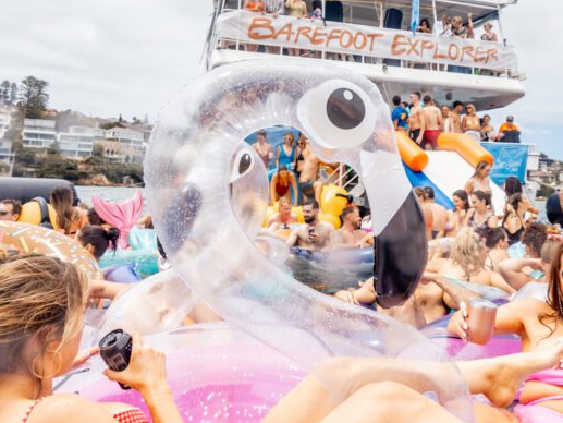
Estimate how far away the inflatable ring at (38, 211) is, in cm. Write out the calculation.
Endpoints: (17, 219), (59, 227)
Physical span: about 33.3 cm
Apparent span = sqrt((59 - 17)^2 + (227 - 219)^2) = 43 px
Focal length: about 540 px
Depth = focal length * physical span / apparent span = 540 * 33.3 / 43 = 418.2 cm
